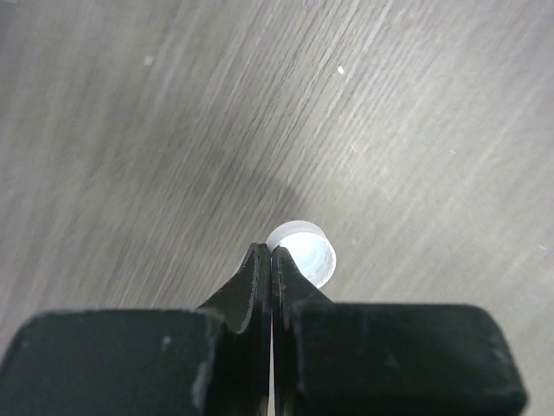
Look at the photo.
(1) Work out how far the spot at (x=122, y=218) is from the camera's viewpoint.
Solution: 18.5 cm or so.
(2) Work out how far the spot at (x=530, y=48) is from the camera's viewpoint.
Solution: 16.0 cm or so.
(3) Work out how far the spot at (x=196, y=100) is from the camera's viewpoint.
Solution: 16.5 cm or so.
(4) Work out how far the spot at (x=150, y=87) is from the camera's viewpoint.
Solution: 16.2 cm or so.
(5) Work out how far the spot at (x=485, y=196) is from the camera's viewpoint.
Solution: 18.5 cm or so.
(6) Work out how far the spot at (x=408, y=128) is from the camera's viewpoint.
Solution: 17.2 cm or so.
